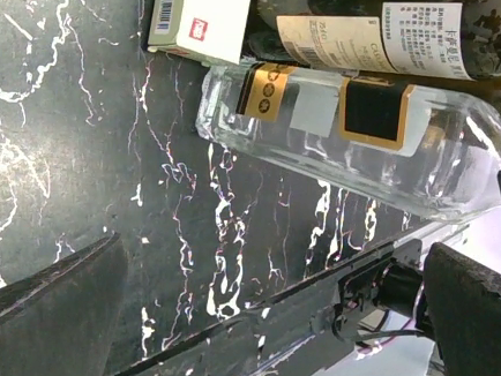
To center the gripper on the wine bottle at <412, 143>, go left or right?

right

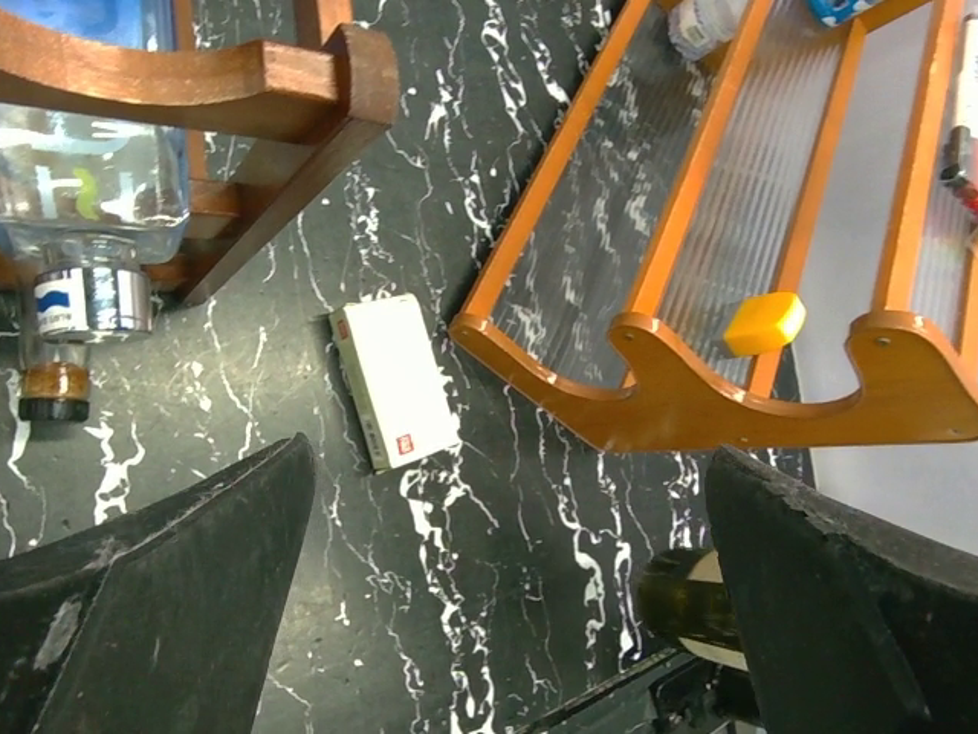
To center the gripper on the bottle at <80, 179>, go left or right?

left

